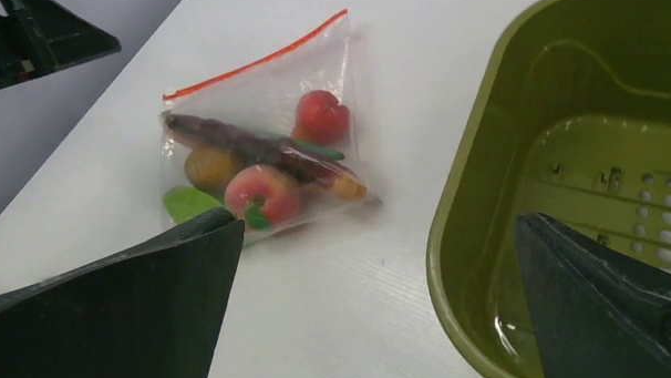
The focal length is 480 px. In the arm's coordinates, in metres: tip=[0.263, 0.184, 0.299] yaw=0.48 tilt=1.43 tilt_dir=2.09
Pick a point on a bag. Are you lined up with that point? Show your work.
Bag: at (261, 154)
Where the gripper would land if lowered straight down: (448, 312)
Gap right in the image: about -0.197 m
Gap up in the image: about 0.194 m
Image right, in the arm's axes = (cos(yaw), sin(yaw)) = (cos(0.48), sin(0.48)) = (0.887, 0.462)
Image up, in the arm's axes = (-sin(yaw), cos(yaw)) = (-0.462, 0.887)
Move = gap right * image right + gap up * image up = -0.197 * (0.887, 0.462) + 0.194 * (-0.462, 0.887) = (-0.264, 0.081) m
Goal = tip + move = (0.263, 0.184) + (-0.264, 0.081) = (-0.001, 0.265) m
Distance to move = sqrt((-0.264)^2 + 0.081^2) = 0.276 m
Lined up (within 0.02 m)? 0.276 >= 0.02, so no
